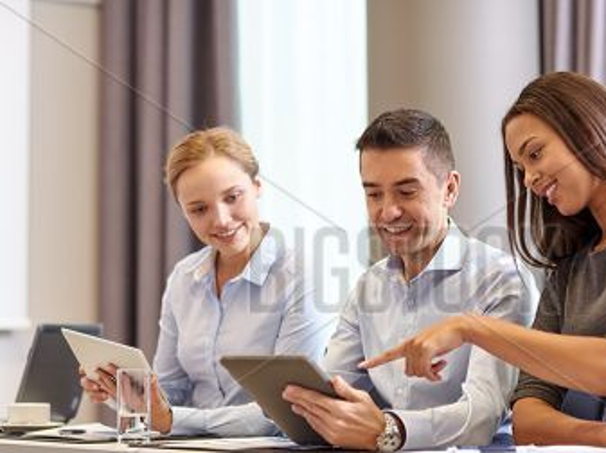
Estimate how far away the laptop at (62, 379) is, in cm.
541.6
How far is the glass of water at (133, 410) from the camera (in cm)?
484.9
